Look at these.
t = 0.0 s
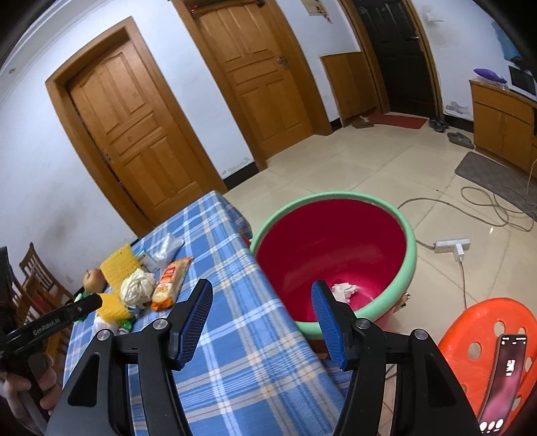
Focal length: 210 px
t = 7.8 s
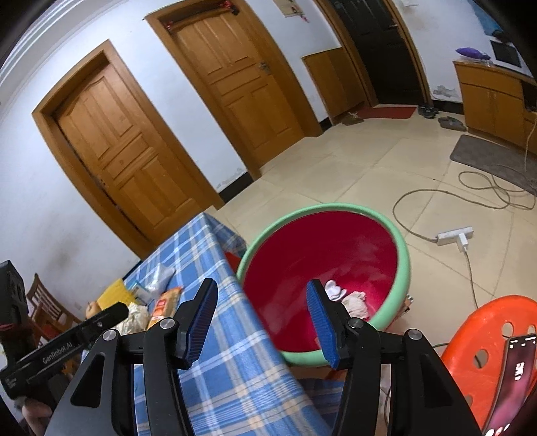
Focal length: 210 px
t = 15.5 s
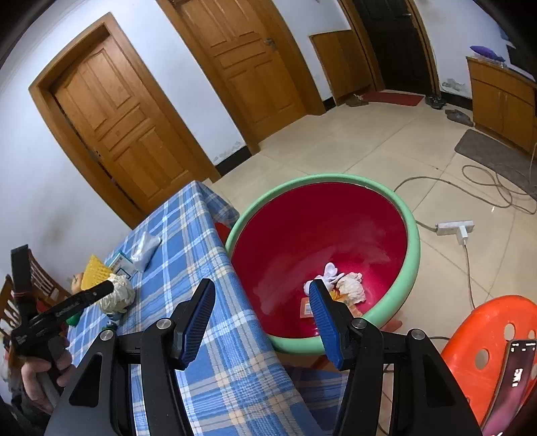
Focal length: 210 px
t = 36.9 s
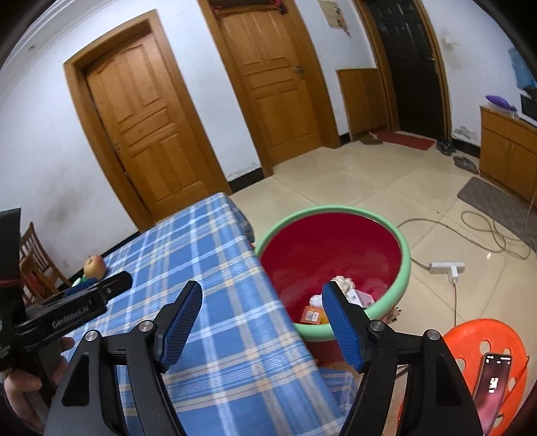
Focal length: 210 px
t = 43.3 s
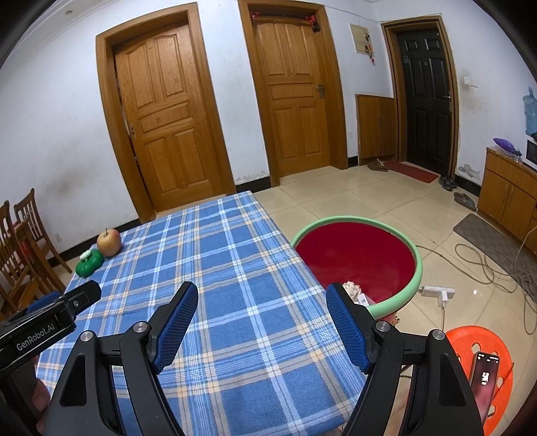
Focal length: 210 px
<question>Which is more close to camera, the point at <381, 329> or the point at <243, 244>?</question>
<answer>the point at <381, 329></answer>
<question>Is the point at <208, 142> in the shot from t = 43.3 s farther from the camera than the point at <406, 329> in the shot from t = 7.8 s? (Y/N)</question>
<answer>Y</answer>
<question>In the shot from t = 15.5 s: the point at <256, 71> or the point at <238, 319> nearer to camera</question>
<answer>the point at <238, 319></answer>
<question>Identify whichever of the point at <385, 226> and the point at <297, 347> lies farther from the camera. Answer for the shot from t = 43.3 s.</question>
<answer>the point at <385, 226></answer>
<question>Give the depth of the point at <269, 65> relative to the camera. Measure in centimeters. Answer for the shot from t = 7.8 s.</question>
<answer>approximately 167.7 centimeters</answer>
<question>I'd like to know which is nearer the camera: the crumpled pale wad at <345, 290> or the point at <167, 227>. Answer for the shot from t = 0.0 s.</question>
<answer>the crumpled pale wad at <345, 290></answer>
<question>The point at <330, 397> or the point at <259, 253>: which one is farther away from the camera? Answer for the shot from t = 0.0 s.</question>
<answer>the point at <259, 253></answer>
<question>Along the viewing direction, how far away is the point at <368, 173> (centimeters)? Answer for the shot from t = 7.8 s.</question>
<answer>approximately 119.5 centimeters</answer>
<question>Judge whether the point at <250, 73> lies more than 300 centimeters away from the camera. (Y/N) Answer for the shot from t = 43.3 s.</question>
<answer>N</answer>
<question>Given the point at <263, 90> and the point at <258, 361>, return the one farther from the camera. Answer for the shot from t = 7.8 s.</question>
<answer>the point at <263, 90></answer>
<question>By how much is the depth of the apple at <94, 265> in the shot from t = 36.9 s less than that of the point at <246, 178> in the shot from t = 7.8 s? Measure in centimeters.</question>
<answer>154.1 centimeters</answer>
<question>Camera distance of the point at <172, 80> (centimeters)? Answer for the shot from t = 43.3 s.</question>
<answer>approximately 142.7 centimeters</answer>
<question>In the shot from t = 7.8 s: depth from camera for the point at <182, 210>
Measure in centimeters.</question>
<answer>approximately 199.4 centimeters</answer>
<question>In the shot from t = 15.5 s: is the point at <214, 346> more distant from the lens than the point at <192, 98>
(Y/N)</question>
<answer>N</answer>
